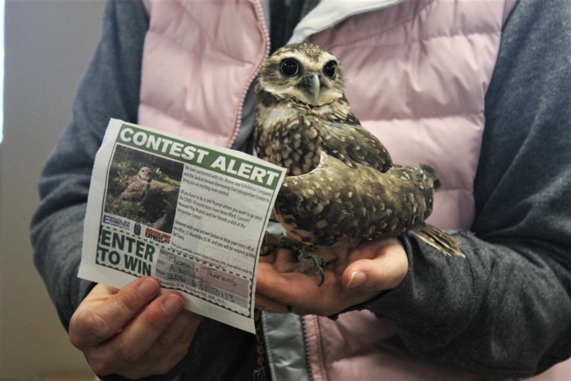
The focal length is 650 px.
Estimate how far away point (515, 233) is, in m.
0.684
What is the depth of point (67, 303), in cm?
72.5
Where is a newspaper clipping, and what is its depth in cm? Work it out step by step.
Position in the image: (179, 219)
Endpoints: (95, 164), (256, 269)
Size in pixels = √((256 - 95)² + (269 - 164)²) = 192 px
Actual size ≈ 14.8 cm
Depth = focal length · actual size / size in pixels = 650 · 14.8 / 192 = 50.1 cm
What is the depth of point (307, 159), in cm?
54.5
